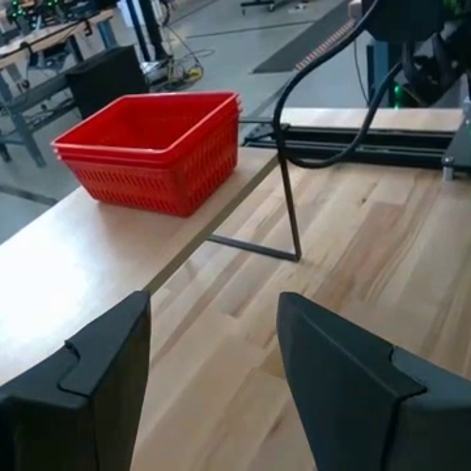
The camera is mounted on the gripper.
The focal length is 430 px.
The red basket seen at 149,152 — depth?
It's 34.2 cm away.
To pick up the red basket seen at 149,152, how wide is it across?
The red basket seen at 149,152: about 17.4 cm.
